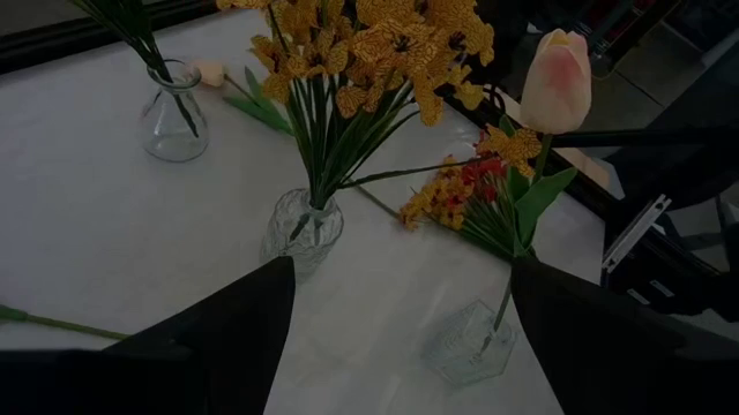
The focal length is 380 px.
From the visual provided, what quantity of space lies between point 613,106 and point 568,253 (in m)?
2.950

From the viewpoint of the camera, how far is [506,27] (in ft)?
1.841

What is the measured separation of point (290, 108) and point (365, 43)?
2.60 inches

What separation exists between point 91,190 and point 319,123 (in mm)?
267

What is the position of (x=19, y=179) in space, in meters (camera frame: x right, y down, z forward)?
(-0.314, -0.028, 0.329)

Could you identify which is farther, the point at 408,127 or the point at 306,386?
the point at 408,127

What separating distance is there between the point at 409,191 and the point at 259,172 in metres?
0.200

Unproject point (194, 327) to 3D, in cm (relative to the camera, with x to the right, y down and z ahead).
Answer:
(-3.0, 2.0, 6.4)

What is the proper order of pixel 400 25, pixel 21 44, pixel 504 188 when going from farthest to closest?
pixel 504 188 > pixel 21 44 > pixel 400 25

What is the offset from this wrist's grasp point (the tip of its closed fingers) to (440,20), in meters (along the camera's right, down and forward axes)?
(0.022, -0.108, 0.063)

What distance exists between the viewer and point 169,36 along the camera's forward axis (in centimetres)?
49.7

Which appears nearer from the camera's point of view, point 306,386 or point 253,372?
point 253,372

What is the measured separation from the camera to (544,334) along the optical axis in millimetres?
89

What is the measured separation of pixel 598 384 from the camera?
0.235 ft

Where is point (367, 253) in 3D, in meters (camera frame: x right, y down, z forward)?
(-0.005, 0.049, 0.434)

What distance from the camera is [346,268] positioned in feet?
1.355

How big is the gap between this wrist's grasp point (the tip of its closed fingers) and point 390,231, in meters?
0.356

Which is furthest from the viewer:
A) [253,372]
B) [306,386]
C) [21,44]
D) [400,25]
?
[21,44]

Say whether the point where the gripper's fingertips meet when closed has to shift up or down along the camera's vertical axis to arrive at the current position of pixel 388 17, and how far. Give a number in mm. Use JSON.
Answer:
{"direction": "up", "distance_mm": 107}

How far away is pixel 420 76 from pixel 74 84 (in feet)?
1.385

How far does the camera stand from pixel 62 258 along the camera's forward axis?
0.310 meters

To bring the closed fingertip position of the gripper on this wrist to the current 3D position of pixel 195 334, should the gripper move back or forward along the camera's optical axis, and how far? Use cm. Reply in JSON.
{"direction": "back", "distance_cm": 4.8}

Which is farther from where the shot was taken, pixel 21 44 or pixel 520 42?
pixel 520 42

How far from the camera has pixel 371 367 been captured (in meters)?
0.362

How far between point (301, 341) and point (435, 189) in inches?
10.33

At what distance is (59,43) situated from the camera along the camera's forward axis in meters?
0.407

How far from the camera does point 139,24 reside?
27.5cm
